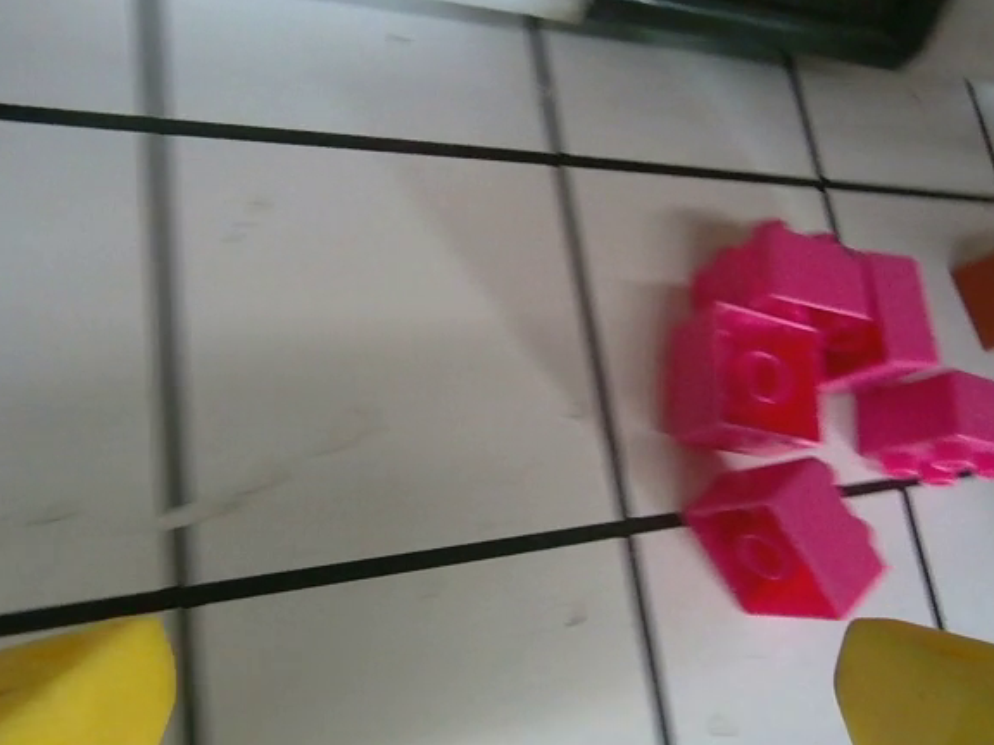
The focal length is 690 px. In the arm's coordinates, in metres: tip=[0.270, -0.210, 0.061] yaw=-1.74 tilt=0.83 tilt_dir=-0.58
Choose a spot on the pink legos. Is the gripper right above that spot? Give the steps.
Pink legos: pixel (789, 357)
Spot straight below the gripper: (397, 636)
Offset right in the picture ≈ 0.090 m
Offset up in the picture ≈ 0.064 m
Picture right, in the arm's axes = (cos(yaw), sin(yaw)) = (cos(-1.74), sin(-1.74)) = (-0.168, -0.986)
Picture up, in the arm's axes = (-sin(yaw), cos(yaw)) = (0.986, -0.168)
Move = offset right × picture right + offset up × picture up = 0.090 × (-0.168, -0.986) + 0.064 × (0.986, -0.168) = (0.048, -0.099) m
Goal = tip + move = (0.270, -0.210) + (0.048, -0.099) = (0.318, -0.309) m
Length of the move = √(0.048² + (-0.099)²) = 0.110 m
Lined up (within 0.02 m)? 0.110 ≥ 0.02, so no
